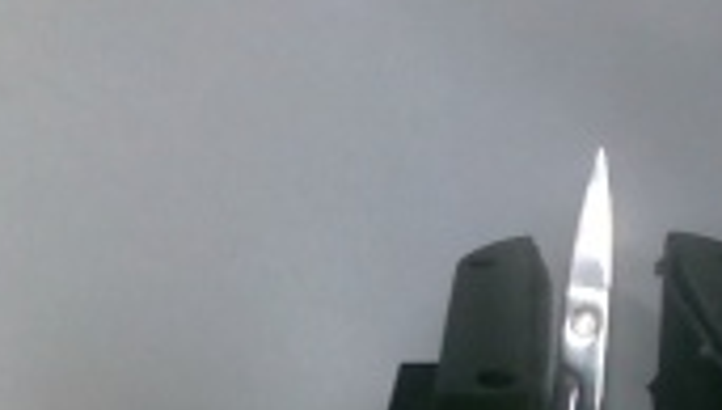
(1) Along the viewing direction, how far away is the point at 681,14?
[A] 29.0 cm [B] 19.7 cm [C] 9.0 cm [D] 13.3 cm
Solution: D
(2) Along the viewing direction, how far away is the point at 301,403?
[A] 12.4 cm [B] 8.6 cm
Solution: A
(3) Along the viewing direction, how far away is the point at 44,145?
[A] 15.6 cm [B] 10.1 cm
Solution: A
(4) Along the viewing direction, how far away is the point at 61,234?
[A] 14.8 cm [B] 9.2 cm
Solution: A
